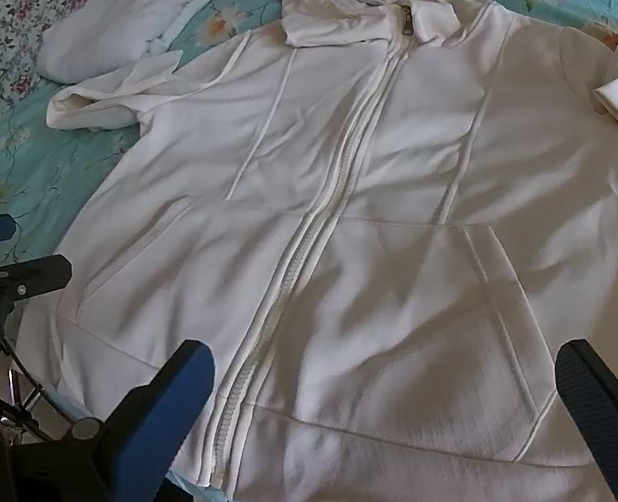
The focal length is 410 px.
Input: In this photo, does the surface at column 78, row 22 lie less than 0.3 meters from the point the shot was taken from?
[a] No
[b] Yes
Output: a
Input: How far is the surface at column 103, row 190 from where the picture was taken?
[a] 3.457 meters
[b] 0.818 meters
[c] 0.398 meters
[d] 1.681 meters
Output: c
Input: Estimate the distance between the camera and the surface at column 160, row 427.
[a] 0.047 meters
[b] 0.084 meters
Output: b
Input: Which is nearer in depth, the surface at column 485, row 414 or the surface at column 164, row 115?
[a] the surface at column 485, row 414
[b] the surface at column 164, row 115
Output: a
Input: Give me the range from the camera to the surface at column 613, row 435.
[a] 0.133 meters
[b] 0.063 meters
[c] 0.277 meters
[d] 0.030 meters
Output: b
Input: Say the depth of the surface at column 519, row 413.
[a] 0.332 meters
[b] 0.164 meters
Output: b
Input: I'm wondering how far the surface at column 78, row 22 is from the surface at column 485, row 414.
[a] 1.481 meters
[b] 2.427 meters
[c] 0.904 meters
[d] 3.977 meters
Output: c
